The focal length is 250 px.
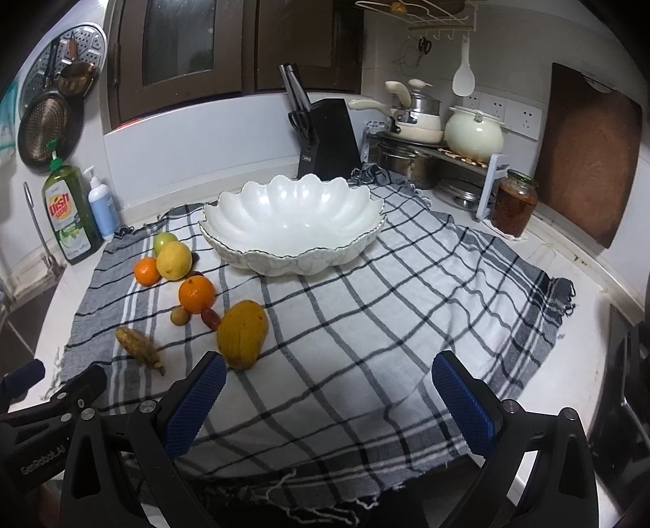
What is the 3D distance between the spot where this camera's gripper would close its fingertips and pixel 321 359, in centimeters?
12.0

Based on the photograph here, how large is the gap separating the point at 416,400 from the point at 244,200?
0.421m

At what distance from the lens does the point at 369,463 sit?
6.56 inches

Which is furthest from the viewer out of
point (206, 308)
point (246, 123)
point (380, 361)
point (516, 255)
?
point (246, 123)

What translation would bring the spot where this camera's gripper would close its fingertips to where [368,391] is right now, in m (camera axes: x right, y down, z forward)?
(0.036, 0.069, 0.089)

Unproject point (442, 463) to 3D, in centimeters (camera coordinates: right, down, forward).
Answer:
(10.3, 16.6, 16.4)

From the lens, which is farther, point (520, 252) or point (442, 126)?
point (442, 126)

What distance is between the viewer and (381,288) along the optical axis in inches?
12.78

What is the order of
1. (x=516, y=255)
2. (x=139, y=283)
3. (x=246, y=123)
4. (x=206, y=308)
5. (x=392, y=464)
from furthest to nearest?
(x=246, y=123) > (x=516, y=255) > (x=139, y=283) > (x=206, y=308) > (x=392, y=464)

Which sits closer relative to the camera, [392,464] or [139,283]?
[392,464]

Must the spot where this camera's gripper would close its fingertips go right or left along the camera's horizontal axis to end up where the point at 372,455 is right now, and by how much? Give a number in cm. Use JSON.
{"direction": "right", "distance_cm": 3.6}

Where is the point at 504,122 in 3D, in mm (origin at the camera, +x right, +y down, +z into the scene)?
(475, -426, 450)

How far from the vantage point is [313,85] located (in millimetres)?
591

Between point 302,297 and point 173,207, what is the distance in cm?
47.6

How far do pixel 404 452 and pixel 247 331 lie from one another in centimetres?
18.5

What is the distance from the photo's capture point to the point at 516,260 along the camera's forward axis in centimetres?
37.5

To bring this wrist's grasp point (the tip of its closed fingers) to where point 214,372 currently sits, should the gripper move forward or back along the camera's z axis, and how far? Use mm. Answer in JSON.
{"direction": "back", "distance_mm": 37}

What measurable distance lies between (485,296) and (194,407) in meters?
0.365

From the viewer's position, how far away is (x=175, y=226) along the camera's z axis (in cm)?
45.6

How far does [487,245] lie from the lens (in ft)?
1.347

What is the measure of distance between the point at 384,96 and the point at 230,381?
0.860m

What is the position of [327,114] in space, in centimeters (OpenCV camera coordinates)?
(-0.3, -39.1, 50.2)

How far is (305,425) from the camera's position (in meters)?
0.190

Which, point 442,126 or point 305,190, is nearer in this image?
point 305,190

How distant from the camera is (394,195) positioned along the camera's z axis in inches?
22.53

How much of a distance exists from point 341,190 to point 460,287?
276 millimetres

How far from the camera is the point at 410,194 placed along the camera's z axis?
56.2 centimetres
